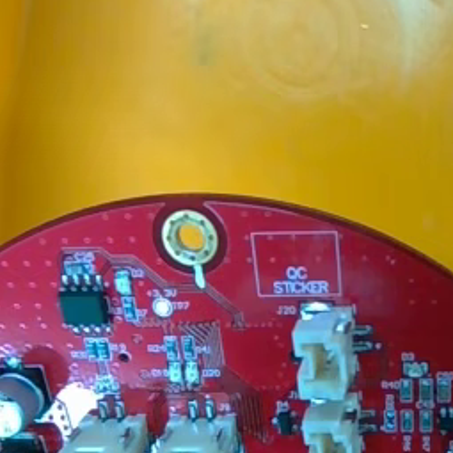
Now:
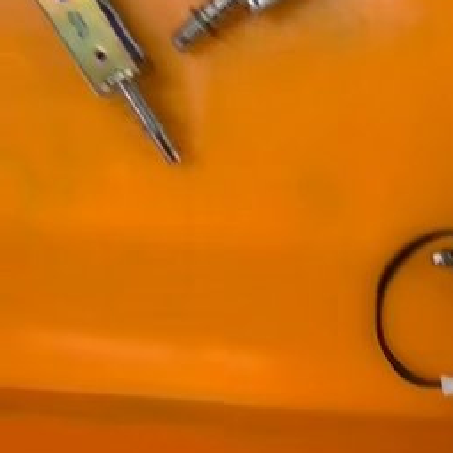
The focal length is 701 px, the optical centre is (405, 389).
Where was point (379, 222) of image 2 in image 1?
out of view
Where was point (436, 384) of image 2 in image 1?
out of view
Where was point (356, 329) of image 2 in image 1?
out of view
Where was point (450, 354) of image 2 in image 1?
out of view
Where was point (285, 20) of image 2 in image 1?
out of view
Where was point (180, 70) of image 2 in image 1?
out of view
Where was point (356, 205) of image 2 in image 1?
out of view
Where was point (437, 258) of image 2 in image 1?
out of view
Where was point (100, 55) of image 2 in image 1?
out of view
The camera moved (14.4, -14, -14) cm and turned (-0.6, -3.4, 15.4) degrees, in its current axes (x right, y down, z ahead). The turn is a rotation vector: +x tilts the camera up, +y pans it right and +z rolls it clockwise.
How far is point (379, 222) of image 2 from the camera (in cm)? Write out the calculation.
Match in image 1: out of view, so can't triangulate
Estimated depth ≈ 20.9 cm
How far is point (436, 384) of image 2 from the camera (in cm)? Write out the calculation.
Match in image 1: out of view, so can't triangulate
Estimated depth ≈ 23.0 cm
